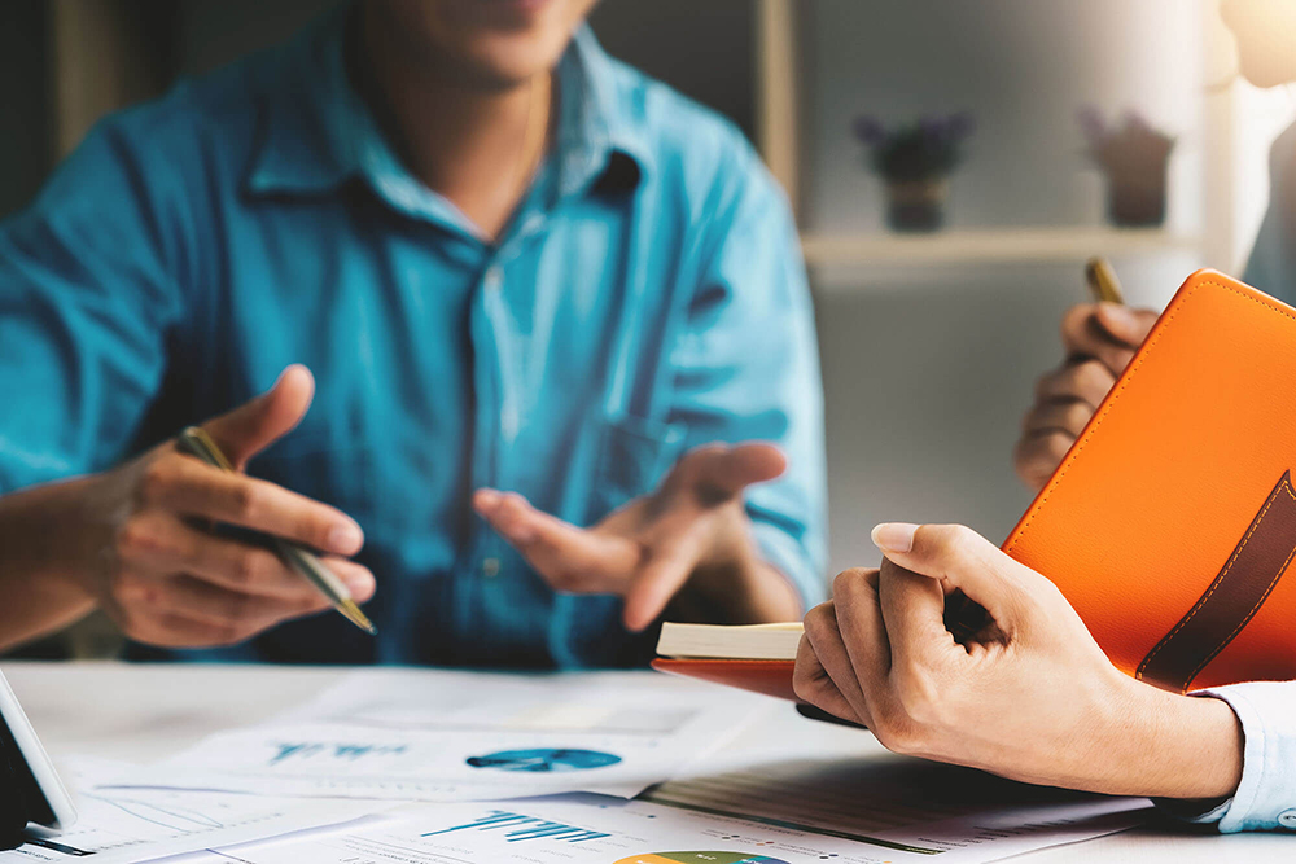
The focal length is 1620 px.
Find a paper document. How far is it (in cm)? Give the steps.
Position in the image: (472, 737)
Opposite edges: (135, 779), (773, 706)
Size in the image = √((773 - 135)² + (779 - 706)²) = 642 px
Actual size ≈ 26.5 cm
Distance from the camera = focal length × actual size / size in the image = 1620 × 26.5 / 642 = 66.9 cm
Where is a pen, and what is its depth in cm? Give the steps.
Position in the image: (283, 548)
Opposite edges: (184, 432), (373, 634)
Size in the image = √((373 - 184)² + (634 - 432)²) = 277 px
Actual size ≈ 13.5 cm
Distance from the camera = focal length × actual size / size in the image = 1620 × 13.5 / 277 = 79.0 cm
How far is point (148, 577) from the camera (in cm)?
85.8
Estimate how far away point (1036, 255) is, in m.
0.999
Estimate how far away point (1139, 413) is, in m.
0.522
